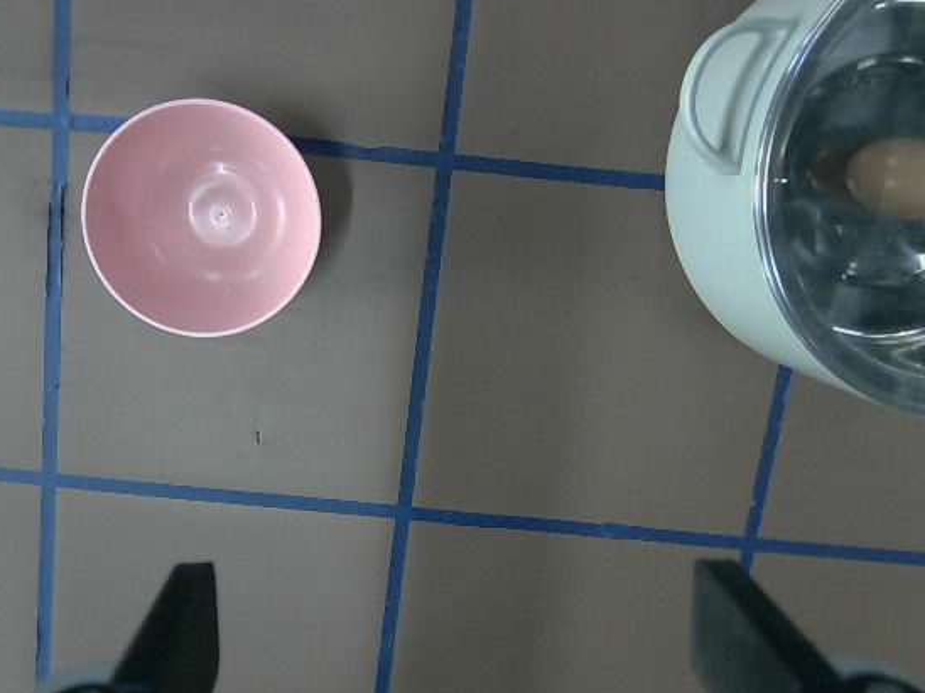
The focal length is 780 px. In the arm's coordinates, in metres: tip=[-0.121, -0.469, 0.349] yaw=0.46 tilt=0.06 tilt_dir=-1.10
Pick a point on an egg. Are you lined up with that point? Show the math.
Egg: pixel (885, 171)
Where the gripper would land: (408, 298)
Offset right in the picture ≈ 0.260 m
Offset up in the picture ≈ 0.079 m
Picture right, in the arm's axes = (cos(yaw), sin(yaw)) = (cos(0.46), sin(0.46)) = (0.896, 0.444)
Picture up, in the arm's axes = (-sin(yaw), cos(yaw)) = (-0.444, 0.896)
Move = offset right · picture right + offset up · picture up = 0.260 · (0.896, 0.444) + 0.079 · (-0.444, 0.896) = (0.198, 0.186) m
Goal = tip + move = (-0.121, -0.469) + (0.198, 0.186) = (0.077, -0.283) m
Distance to move = √(0.198² + 0.186²) = 0.272 m
Lined up (within 0.02 m)? 0.272 ≥ 0.02, so no
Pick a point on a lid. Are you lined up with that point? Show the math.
Lid: pixel (841, 199)
Where the gripper would land: (408, 298)
Offset right in the picture ≈ 0.247 m
Offset up in the picture ≈ 0.063 m
Picture right, in the arm's axes = (cos(yaw), sin(yaw)) = (cos(0.46), sin(0.46)) = (0.896, 0.444)
Picture up, in the arm's axes = (-sin(yaw), cos(yaw)) = (-0.444, 0.896)
Move = offset right · picture right + offset up · picture up = 0.247 · (0.896, 0.444) + 0.063 · (-0.444, 0.896) = (0.193, 0.166) m
Goal = tip + move = (-0.121, -0.469) + (0.193, 0.166) = (0.072, -0.303) m
Distance to move = √(0.193² + 0.166²) = 0.255 m
Lined up (within 0.02 m)? 0.255 ≥ 0.02, so no
